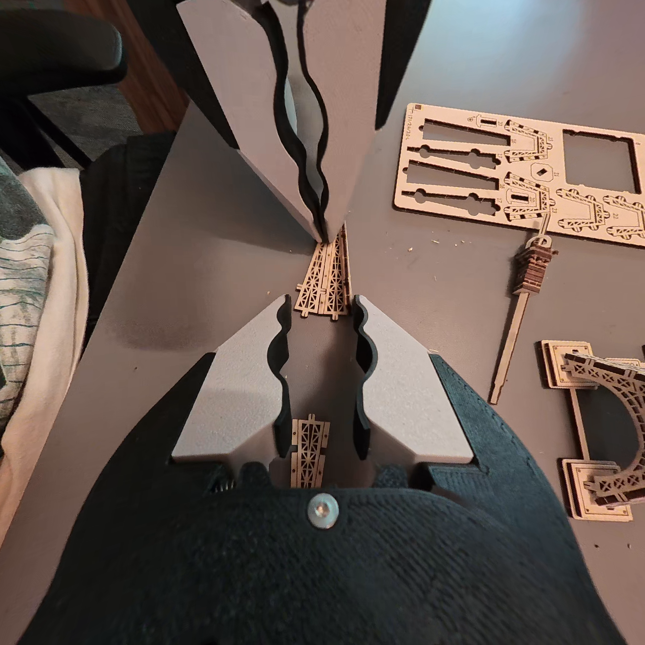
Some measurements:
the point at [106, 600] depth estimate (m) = 0.04
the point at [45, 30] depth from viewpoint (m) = 0.26
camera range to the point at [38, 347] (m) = 0.18
